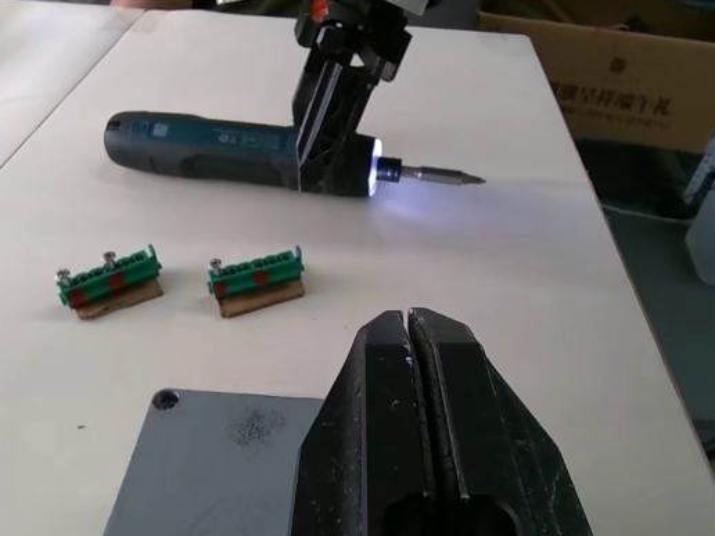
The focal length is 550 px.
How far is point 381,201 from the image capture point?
340 millimetres

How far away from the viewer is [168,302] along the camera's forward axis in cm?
27.7

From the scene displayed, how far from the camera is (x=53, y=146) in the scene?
0.374 meters

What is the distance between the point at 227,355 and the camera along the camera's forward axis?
0.839 feet

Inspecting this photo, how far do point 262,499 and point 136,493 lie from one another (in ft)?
0.115

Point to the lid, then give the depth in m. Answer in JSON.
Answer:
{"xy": [200, 502], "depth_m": 0.150}

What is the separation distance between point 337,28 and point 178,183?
0.144m

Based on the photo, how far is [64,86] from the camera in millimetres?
437

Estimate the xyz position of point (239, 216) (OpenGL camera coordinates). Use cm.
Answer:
(-7.0, 3.0, -32.5)

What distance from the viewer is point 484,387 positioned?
0.070 metres

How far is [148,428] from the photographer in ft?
0.536

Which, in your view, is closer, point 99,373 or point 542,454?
point 542,454

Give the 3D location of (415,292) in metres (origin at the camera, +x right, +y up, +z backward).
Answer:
(0.031, -0.013, -0.288)

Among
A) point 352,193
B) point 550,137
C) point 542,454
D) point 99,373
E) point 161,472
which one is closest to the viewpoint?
point 542,454

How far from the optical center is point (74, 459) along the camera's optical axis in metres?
0.215

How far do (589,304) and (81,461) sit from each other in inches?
10.00

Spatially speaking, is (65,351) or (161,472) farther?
(65,351)

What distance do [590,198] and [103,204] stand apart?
308 mm
